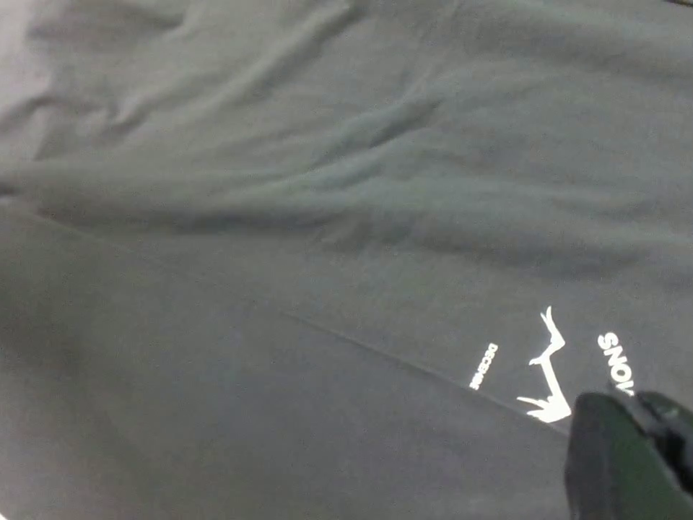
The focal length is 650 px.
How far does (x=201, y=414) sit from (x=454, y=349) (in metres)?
0.14

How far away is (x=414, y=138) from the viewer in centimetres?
37.3

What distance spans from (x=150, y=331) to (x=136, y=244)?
5.3 cm

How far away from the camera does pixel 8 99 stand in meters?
0.42

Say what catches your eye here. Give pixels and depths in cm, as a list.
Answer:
- logo (546, 375): 32.0 cm

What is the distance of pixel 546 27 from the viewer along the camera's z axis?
1.252 ft

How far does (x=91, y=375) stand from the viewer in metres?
0.36

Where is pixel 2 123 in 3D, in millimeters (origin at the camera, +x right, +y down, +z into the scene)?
(-214, -85, 418)

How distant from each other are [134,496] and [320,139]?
0.22m

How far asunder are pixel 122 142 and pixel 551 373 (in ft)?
0.92

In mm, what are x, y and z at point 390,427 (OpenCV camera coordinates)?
(22, 83, 324)

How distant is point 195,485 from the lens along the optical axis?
33.4cm

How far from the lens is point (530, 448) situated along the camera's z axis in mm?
307

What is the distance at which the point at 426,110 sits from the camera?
0.38 metres

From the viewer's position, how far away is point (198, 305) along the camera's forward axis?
0.36 metres
